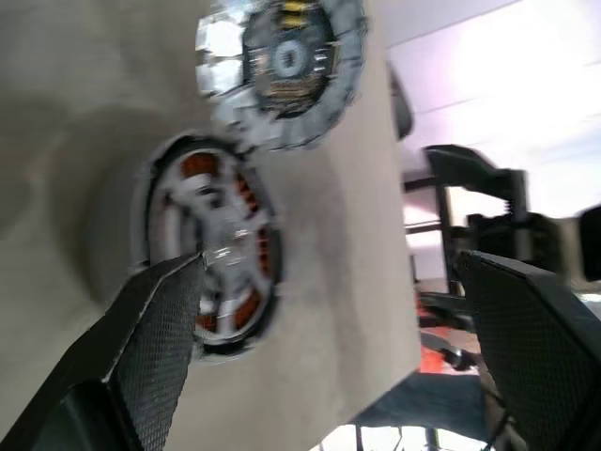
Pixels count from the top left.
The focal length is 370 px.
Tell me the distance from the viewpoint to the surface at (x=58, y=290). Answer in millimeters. 114 millimeters.
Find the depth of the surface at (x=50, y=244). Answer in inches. 4.5 inches.
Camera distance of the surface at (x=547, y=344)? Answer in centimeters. 6.6 centimeters.
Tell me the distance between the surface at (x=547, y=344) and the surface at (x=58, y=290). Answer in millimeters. 128 millimeters.
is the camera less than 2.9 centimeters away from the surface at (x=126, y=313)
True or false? False.
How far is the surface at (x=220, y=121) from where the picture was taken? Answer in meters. 0.157 meters.
